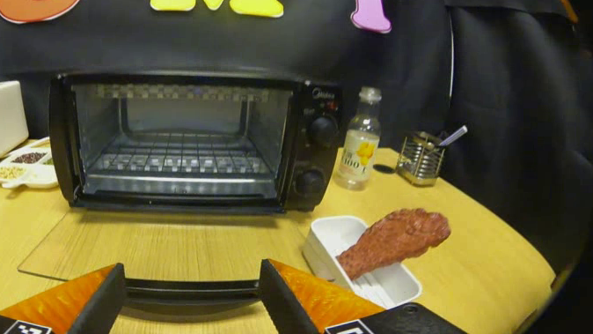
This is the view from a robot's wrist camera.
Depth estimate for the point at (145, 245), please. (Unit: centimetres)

The camera is 25.3 centimetres from the point at (145, 245).

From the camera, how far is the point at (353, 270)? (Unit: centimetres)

About 23.4 centimetres.

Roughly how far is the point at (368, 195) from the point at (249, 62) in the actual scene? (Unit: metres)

Roughly 0.410 metres.

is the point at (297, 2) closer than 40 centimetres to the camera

No

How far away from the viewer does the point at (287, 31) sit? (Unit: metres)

0.607 metres.

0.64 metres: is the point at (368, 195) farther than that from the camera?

No

